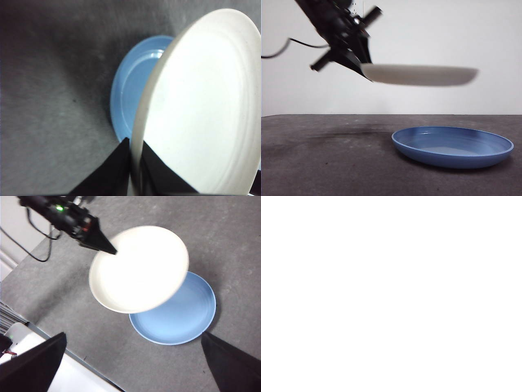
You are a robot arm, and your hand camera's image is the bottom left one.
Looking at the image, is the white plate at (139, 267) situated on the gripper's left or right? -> Right.
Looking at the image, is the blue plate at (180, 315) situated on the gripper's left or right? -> Right.
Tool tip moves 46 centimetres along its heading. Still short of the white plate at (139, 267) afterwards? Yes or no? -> No.
